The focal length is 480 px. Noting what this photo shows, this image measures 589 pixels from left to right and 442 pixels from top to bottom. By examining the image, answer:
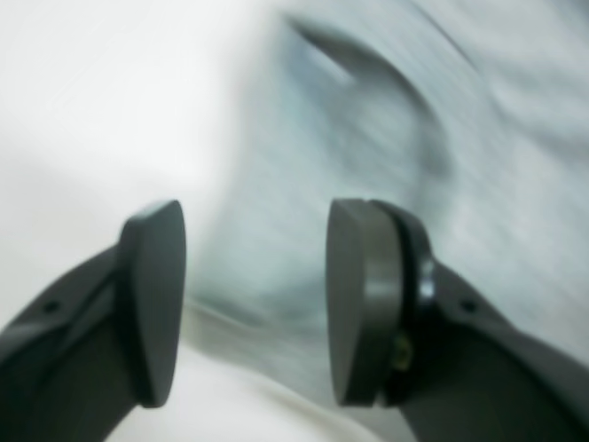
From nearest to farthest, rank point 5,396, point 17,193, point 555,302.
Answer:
point 5,396, point 555,302, point 17,193

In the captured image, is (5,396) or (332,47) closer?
(5,396)

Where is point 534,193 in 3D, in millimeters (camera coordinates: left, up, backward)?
(-103, 11, -215)

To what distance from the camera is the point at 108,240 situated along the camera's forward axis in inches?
11.02

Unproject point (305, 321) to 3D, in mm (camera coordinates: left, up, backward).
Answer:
(-5, -53, -248)

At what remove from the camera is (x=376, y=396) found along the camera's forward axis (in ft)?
0.300

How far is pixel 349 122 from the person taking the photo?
0.243m

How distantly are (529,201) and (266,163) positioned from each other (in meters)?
0.124

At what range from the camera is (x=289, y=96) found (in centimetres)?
25.0

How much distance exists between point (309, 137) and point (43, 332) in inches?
7.56

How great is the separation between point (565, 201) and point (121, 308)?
0.639 feet

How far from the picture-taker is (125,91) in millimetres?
275

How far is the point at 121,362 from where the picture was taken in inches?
3.50

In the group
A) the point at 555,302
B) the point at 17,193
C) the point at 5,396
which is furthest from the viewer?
the point at 17,193

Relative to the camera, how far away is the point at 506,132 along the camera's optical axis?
0.220 metres

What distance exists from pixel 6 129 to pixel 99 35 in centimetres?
8.7

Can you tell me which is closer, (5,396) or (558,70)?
(5,396)

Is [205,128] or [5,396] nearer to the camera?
[5,396]

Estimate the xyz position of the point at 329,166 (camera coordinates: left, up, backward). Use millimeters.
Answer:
(-17, 27, -245)

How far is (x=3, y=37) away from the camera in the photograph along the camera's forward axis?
0.976 ft

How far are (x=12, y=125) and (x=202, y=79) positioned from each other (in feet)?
0.435

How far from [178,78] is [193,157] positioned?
1.71 inches

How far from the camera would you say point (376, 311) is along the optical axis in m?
0.083
